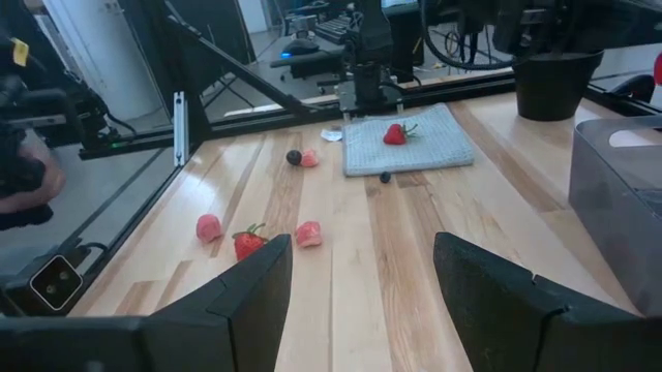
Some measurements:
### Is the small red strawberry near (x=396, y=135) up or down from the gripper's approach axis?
down

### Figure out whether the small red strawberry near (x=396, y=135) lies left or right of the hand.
right

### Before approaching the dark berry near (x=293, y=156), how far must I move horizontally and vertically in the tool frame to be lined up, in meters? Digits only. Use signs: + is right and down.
[-0.071, 0.085]

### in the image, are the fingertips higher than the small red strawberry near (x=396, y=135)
no

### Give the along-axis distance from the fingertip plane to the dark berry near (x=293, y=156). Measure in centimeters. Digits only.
41.8

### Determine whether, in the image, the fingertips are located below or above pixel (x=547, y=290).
above

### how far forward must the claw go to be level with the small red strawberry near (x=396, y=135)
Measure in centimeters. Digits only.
41.7

